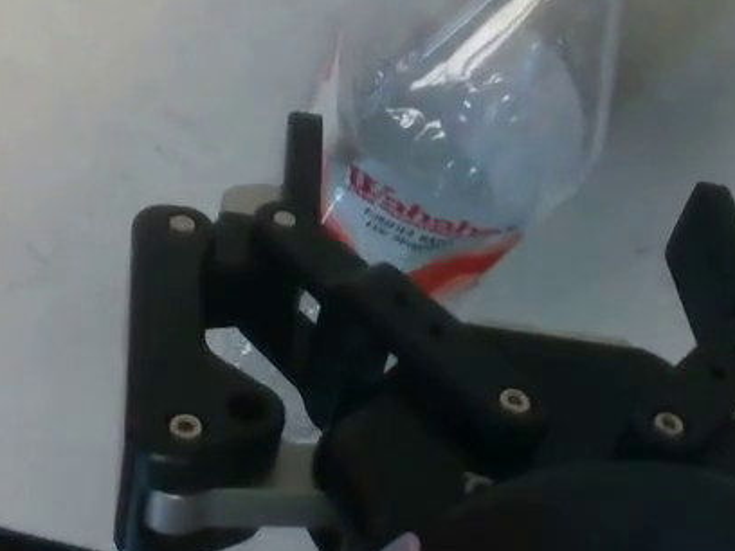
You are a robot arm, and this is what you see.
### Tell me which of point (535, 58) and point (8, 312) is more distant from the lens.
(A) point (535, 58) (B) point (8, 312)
B

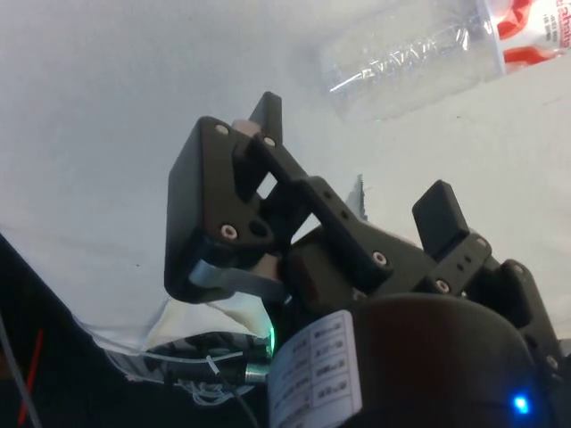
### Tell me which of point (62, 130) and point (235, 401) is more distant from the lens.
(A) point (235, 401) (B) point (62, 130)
A

